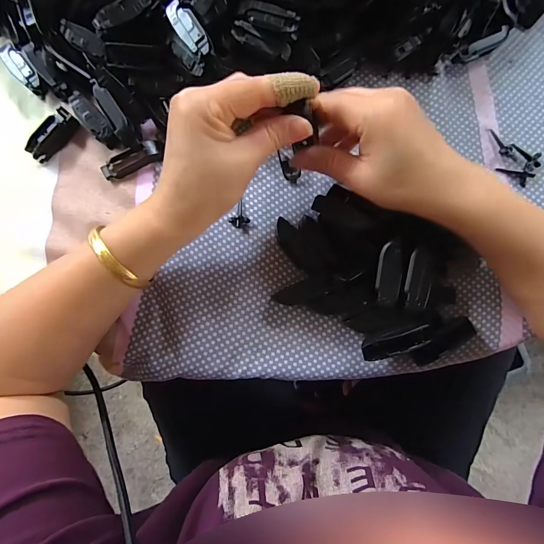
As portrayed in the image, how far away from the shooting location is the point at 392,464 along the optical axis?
11.25 inches

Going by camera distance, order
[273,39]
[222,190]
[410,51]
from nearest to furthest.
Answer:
1. [222,190]
2. [273,39]
3. [410,51]

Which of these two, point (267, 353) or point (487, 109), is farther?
point (487, 109)

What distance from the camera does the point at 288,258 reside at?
29.1 centimetres

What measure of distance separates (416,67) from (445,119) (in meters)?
0.06

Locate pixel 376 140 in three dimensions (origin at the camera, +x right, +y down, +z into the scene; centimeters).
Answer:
(6.4, -8.0, 20.8)

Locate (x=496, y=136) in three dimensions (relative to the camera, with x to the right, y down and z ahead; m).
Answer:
(0.203, -0.122, 0.308)

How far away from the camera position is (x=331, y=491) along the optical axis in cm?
27.8

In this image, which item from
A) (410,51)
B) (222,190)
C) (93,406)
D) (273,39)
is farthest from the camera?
(93,406)

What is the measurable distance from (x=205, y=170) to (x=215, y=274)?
0.11 metres

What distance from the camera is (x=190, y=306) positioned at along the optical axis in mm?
282

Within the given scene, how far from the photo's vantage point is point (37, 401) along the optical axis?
25.4cm

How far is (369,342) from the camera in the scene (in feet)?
0.85

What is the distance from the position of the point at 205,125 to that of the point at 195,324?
15.8 cm

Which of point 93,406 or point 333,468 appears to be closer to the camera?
point 333,468

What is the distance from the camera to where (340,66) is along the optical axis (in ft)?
0.98

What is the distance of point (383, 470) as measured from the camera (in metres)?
0.28

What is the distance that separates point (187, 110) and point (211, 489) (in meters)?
0.27

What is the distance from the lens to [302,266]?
0.29 meters

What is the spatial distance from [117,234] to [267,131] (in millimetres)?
115

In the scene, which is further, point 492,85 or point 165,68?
point 492,85

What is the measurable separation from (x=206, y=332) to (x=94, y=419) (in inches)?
38.96

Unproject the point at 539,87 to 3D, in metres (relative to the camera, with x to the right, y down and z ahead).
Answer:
(0.249, -0.172, 0.317)
